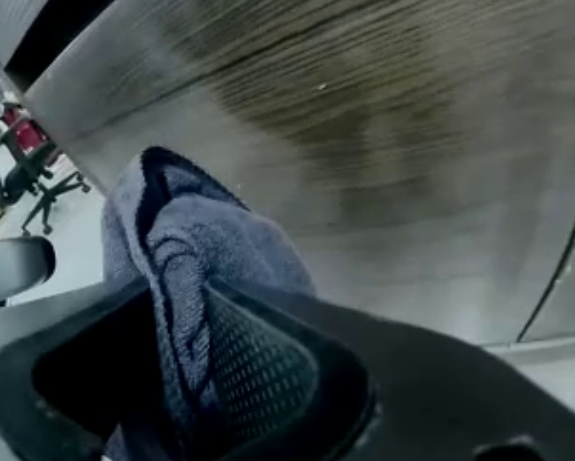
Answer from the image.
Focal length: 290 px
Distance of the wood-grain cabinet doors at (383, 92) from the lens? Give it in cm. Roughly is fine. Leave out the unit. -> 12
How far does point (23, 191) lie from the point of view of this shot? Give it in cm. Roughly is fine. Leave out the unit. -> 137
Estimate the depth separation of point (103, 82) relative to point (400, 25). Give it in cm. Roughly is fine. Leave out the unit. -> 4
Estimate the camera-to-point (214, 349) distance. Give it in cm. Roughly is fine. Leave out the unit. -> 11
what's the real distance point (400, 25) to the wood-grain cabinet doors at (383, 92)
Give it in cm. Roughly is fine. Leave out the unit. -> 3
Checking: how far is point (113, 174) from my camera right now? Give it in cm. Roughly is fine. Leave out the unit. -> 22
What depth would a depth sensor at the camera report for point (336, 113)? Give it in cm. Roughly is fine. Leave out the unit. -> 14
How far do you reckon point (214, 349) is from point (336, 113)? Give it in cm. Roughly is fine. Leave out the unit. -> 11
